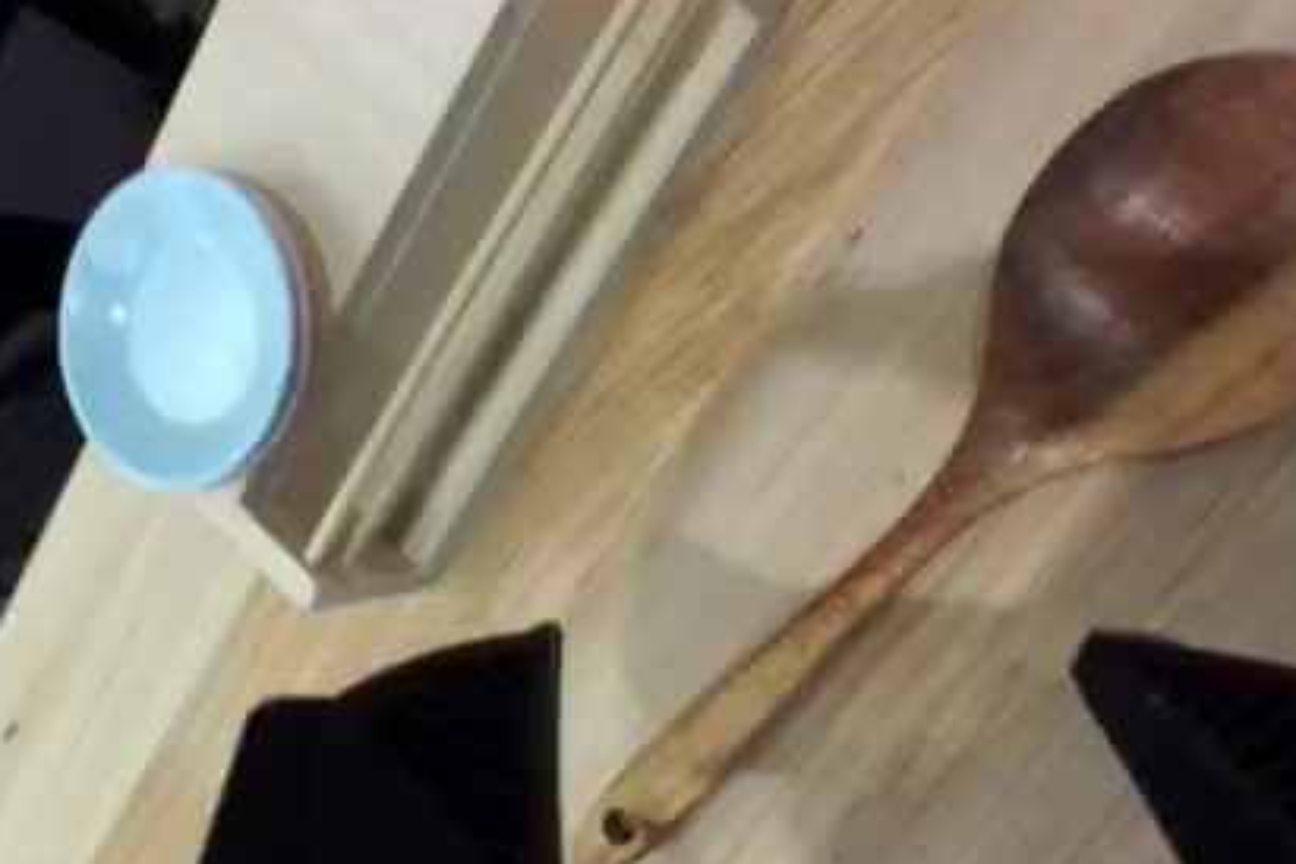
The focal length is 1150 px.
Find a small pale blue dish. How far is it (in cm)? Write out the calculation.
Position in the image: (187, 326)
Opposite edges: (184, 168), (184, 490)
Apparent size = 490 - 168 = 322 px
Physical size ≈ 7.7 cm
Depth = focal length · physical size / apparent size = 1150 · 7.7 / 322 = 27.5 cm
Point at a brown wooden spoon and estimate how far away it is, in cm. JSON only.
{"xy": [1143, 275], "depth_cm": 23.0}
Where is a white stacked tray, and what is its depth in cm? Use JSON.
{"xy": [496, 253], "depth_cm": 26.4}
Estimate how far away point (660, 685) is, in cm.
30.1
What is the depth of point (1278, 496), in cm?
23.3
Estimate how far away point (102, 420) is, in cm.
29.6
